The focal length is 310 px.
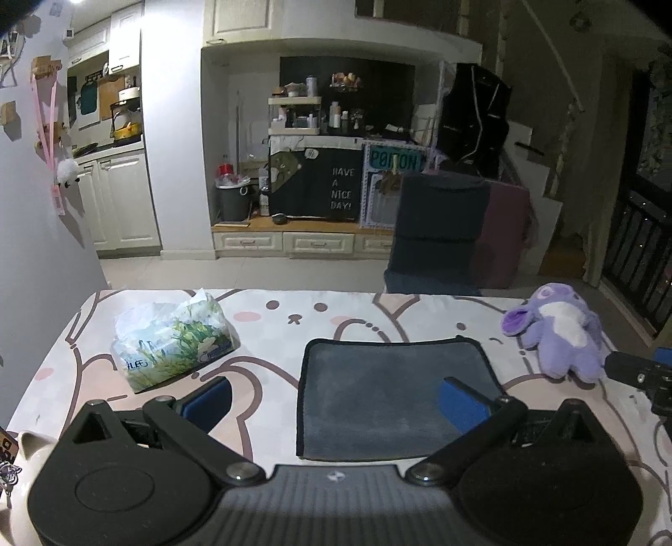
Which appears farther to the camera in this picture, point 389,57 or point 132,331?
point 389,57

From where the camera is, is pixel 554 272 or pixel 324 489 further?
pixel 554 272

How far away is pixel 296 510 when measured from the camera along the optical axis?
4.8 centimetres

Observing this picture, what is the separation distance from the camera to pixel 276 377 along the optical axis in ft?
1.449

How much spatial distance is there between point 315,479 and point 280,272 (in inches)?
80.91

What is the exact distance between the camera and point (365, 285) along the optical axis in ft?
6.525

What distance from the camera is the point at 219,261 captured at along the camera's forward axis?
2153 millimetres

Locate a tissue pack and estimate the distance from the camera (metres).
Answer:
[172,345], 0.391 metres

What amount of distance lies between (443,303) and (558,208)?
2182 mm

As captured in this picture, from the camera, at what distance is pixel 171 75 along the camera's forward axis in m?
1.347

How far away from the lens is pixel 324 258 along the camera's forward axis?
221.1cm

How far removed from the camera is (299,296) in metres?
0.599

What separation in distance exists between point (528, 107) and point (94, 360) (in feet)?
8.187

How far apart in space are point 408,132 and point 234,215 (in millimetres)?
1389

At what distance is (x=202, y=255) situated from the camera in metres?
2.152

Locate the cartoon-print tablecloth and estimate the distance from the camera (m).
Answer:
(273, 318), 0.544 m

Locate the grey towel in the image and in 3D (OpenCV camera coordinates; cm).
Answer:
[394, 390], at (8.3, 11.7, 41.9)

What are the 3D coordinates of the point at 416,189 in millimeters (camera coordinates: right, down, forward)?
(302, -430, 1074)

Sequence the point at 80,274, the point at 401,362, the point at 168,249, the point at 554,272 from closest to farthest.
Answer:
1. the point at 401,362
2. the point at 80,274
3. the point at 168,249
4. the point at 554,272

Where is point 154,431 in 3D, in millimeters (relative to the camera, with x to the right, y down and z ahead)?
(-57, 39, 81)
